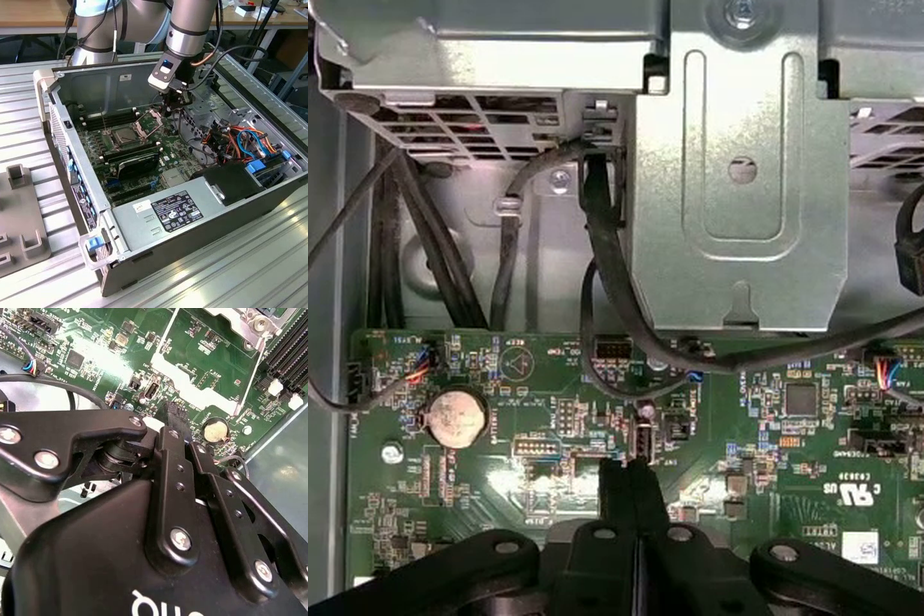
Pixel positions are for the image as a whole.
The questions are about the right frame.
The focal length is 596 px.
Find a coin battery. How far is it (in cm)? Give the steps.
Location: (457, 416)
Edges: (432, 402), (478, 436)
Span in pixels = √((478 - 432)² + (436 - 402)²) = 57 px
Physical span ≈ 2.0 cm
Distance = focal length × physical span / span in pixels = 596 × 2.0 / 57 = 20.9 cm
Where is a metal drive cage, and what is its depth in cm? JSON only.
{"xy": [749, 122], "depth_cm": 13.4}
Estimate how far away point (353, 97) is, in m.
0.144
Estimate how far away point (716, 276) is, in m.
0.133
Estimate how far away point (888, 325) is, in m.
0.203
